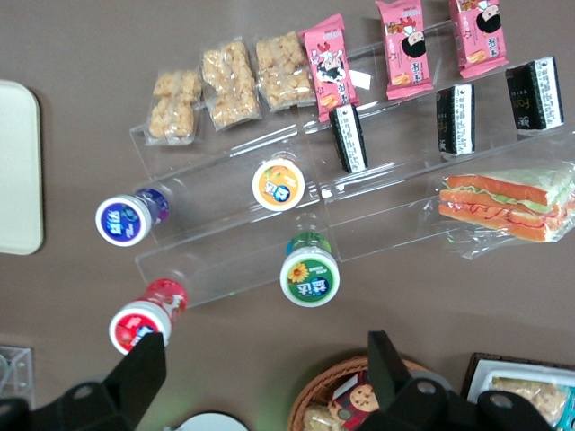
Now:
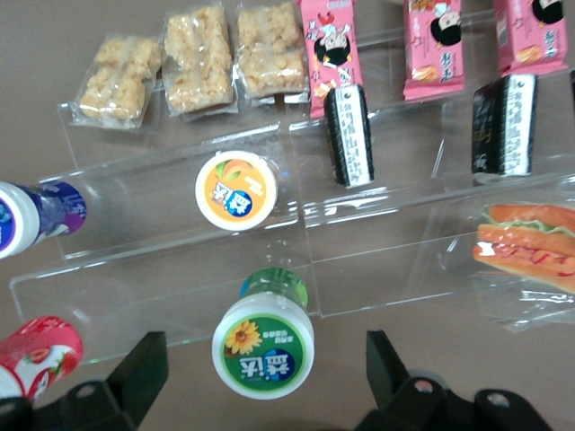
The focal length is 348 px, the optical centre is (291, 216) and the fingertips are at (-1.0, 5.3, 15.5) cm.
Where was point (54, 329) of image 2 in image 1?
[170, 285]
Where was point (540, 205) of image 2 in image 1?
[474, 175]
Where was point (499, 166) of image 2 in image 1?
[452, 148]
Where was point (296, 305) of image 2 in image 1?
[326, 252]
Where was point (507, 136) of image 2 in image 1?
[456, 128]
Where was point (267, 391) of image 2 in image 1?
[314, 301]
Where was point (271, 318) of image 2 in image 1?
[313, 260]
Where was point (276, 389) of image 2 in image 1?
[319, 300]
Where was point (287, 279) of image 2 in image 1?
[316, 238]
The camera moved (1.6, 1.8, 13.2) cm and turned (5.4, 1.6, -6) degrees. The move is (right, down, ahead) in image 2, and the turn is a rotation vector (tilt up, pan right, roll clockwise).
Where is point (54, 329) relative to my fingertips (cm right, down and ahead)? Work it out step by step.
Same point in image 1: (170, 285)
Lens distortion: small
Without the rotation = (170, 285) rotated by (-5.4, -1.6, 6) degrees = (148, 307)
Parallax in x = 148 - 54 = 94 px
Pixels from centre = 148 - 291 = -143 px
Depth = (focal length * move right - pixels from centre * move ahead) / parallax = (348 * 1.6 - (-143) * 13.2) / 94 = (556.8 - (-1887.6)) / 94 = 2444.4 / 94 = 26.0 cm
Right of the camera: about -18.0 cm
Down from the camera: about 8.6 cm
From the fingertips = (right, down, depth) - fingertips = (-18.0, 8.6, 26.0) - (-1.0, 5.3, 15.5) = (-17.0, 3.3, 10.5) cm
Between the fingers? no
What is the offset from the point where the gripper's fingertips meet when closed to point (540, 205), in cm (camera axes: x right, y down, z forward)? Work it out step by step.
Same point in image 1: (474, 175)
Lens distortion: small
Without the rotation = (474, 175) rotated by (-5.4, -1.6, 6) degrees = (463, 227)
Parallax in x = 463 - 540 = -77 px
Pixels from centre = 463 - 291 = 172 px
Depth = (focal length * move right - pixels from centre * move ahead) / parallax = (348 * 1.6 - 172 * 13.2) / (-77) = (556.8 - 2270.4) / (-77) = -1713.6 / (-77) = 22.3 cm
Right of the camera: about 16.2 cm
Down from the camera: about -0.7 cm
From the fingertips = (right, down, depth) - fingertips = (16.2, -0.7, 22.3) - (-1.0, 5.3, 15.5) = (17.2, -6.0, 6.8) cm
Between the fingers? no
